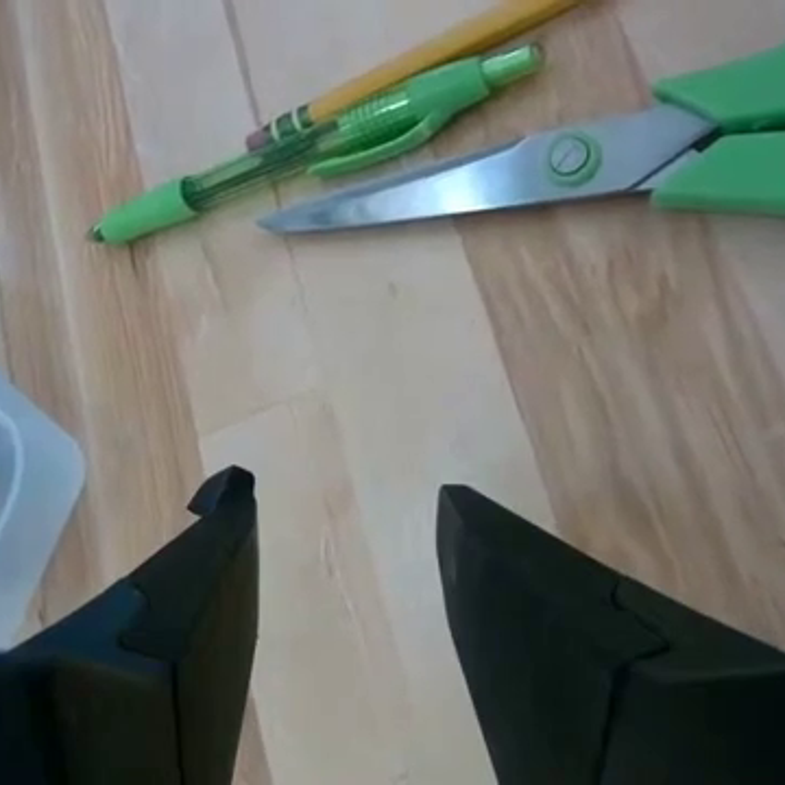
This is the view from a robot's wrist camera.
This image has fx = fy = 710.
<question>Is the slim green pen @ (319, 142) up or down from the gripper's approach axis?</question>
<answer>up</answer>
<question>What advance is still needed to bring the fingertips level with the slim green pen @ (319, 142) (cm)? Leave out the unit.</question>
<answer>9.4</answer>
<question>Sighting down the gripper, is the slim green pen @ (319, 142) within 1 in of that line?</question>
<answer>No</answer>
